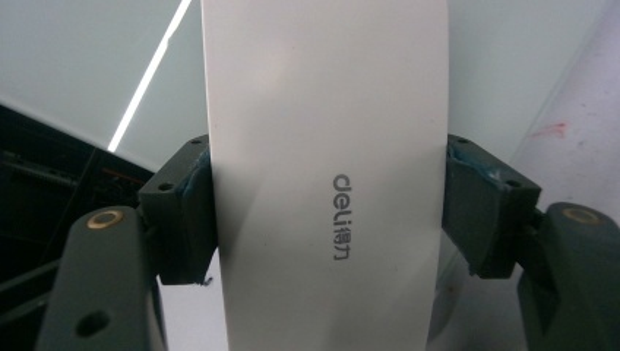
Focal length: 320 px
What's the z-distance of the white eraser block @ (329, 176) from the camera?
8.9 centimetres
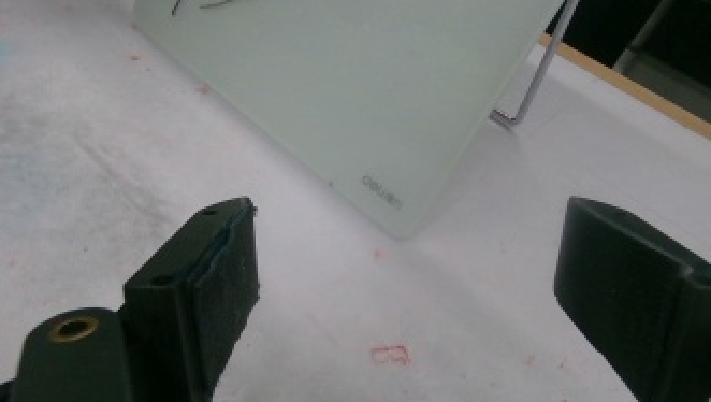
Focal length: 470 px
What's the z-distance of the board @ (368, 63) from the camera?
20.3 centimetres
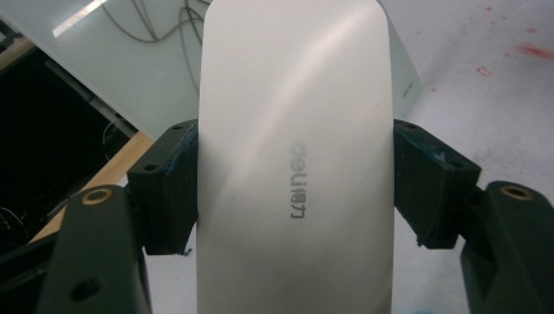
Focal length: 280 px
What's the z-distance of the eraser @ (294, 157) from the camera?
9.1 centimetres
